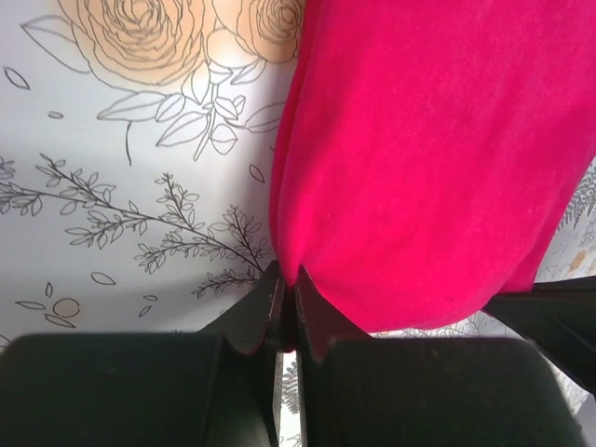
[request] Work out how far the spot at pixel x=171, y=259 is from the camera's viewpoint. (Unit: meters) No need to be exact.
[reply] ~0.13 m
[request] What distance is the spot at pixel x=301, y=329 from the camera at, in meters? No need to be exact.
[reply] ~0.08 m
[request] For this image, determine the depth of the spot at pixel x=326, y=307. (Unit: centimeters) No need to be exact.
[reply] ~10 cm
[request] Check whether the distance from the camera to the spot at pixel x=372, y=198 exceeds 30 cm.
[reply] Nope
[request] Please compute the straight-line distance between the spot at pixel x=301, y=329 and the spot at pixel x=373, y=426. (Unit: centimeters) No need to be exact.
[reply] ~5 cm
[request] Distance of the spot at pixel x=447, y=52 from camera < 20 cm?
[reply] Yep
